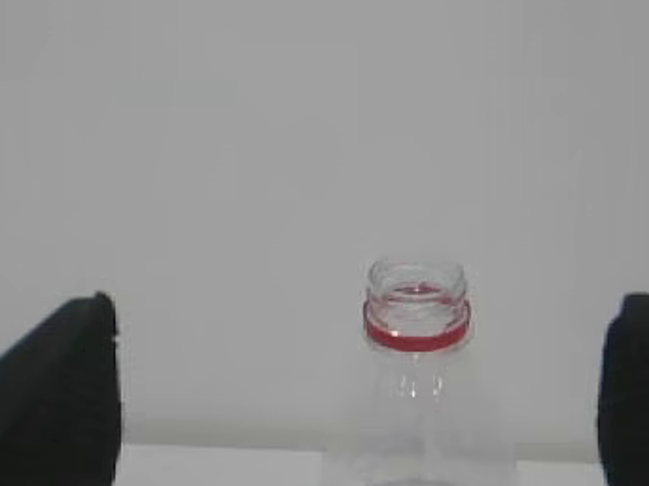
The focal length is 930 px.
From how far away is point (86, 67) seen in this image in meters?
0.485

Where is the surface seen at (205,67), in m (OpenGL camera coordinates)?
(-0.062, 0.091, -0.478)

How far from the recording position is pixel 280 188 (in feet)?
1.658

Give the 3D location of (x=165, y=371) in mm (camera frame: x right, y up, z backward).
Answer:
(-94, -76, -571)

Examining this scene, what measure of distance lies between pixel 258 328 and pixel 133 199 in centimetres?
10.4

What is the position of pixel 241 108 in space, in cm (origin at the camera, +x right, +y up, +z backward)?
(-4.4, 7.1, -48.7)

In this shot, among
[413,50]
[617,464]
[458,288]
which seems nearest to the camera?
[617,464]

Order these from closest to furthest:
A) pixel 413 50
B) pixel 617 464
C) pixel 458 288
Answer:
1. pixel 617 464
2. pixel 458 288
3. pixel 413 50

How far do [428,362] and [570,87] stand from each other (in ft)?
0.799

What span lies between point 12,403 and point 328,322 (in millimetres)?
452

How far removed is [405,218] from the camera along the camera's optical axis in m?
0.504

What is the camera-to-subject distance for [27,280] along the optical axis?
1.814 feet

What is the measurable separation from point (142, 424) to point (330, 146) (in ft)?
0.725

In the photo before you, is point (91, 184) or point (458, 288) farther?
point (91, 184)

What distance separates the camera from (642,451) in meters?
0.105

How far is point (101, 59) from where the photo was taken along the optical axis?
1.582 ft

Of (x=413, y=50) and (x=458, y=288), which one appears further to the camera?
(x=413, y=50)

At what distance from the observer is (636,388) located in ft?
0.348

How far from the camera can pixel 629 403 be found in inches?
4.26

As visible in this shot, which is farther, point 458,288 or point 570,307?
point 570,307

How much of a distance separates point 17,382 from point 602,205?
432 millimetres

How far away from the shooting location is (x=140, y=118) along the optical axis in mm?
495

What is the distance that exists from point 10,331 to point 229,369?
132mm
